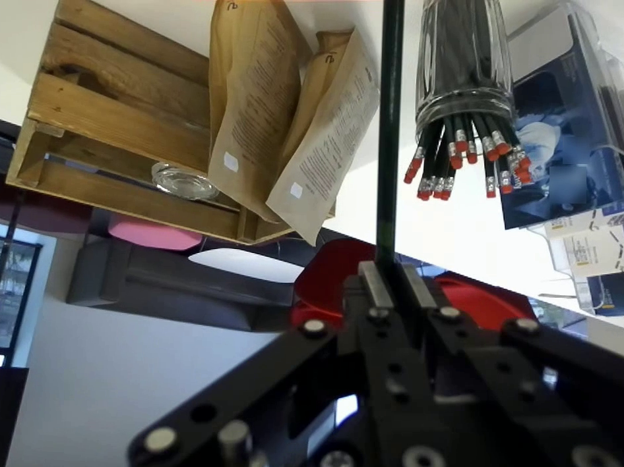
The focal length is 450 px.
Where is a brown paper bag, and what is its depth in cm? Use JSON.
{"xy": [308, 185], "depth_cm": 47.4}
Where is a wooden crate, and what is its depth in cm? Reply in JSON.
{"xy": [117, 119], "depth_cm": 44.4}
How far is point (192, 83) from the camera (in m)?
0.50
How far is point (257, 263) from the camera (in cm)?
343.8
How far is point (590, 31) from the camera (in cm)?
41.1
